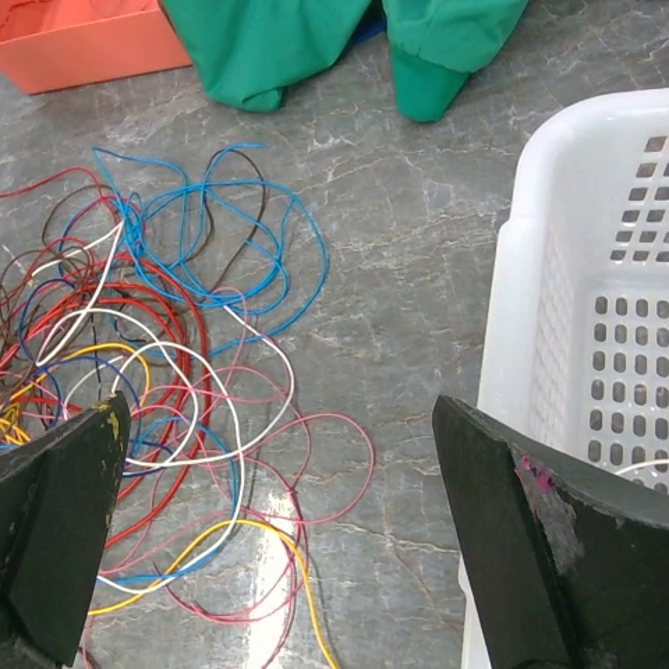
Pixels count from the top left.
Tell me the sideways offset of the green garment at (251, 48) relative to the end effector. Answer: 0.8 inches to the left
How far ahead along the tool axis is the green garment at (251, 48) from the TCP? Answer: approximately 13.0 inches
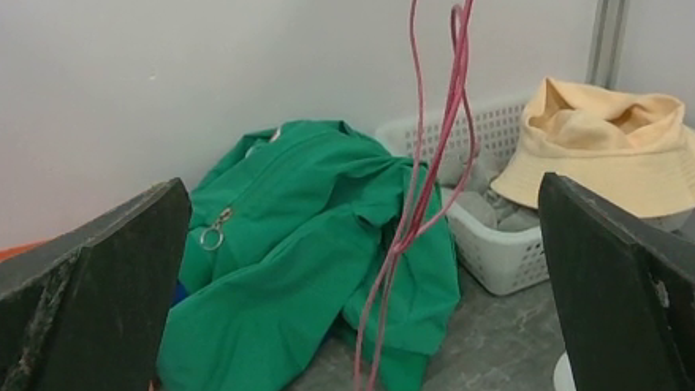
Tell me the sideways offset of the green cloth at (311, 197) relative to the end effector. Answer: 2.1 inches to the left
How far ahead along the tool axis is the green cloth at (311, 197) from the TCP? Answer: approximately 8.8 inches
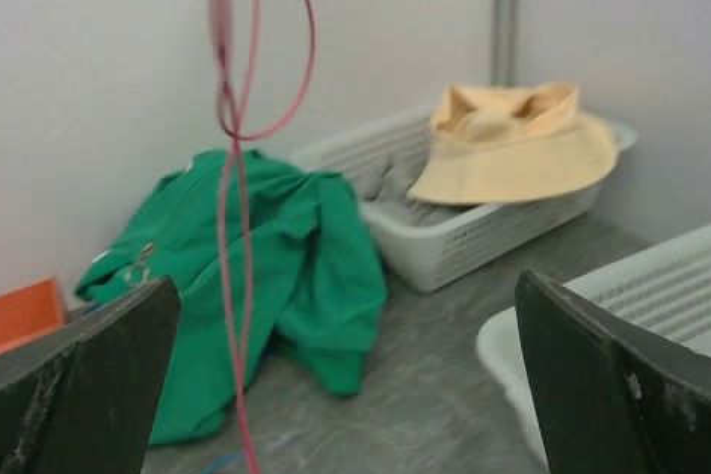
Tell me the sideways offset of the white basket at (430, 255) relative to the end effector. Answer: 3.0 inches to the right
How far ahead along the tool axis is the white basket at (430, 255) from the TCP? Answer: approximately 10.2 inches
